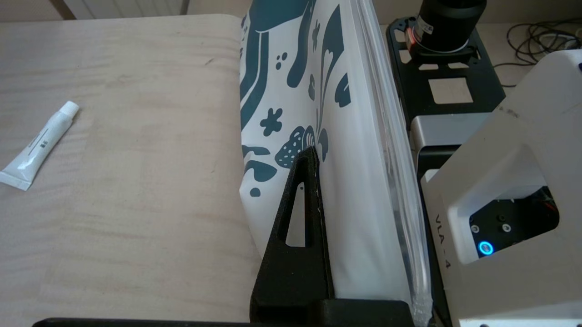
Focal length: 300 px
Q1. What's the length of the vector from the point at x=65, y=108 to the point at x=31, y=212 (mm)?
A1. 83 mm.

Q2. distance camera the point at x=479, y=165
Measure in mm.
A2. 263 mm.

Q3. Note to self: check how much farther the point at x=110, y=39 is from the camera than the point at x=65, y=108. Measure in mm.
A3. 51 mm.

